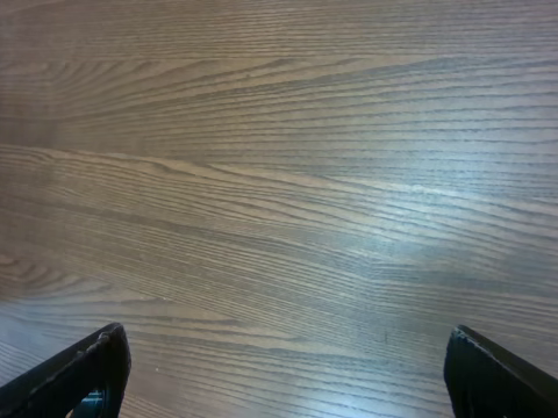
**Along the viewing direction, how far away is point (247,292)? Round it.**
Close to 0.40 metres.

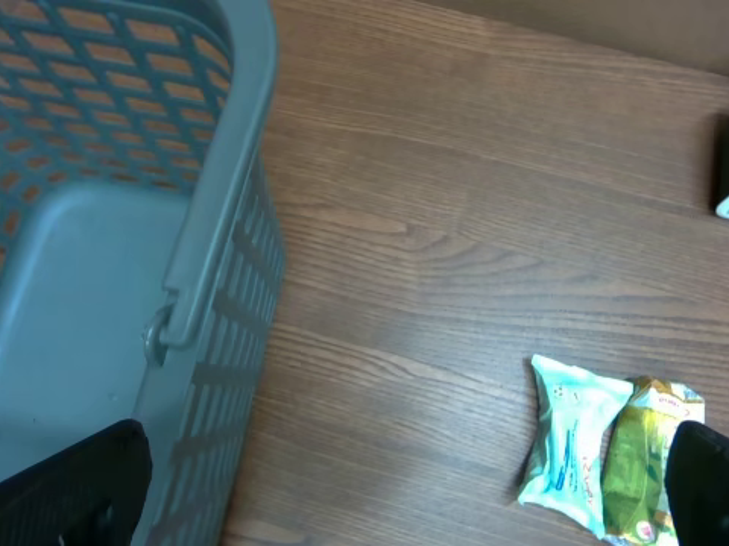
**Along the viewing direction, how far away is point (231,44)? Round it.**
Close to 0.20 metres.

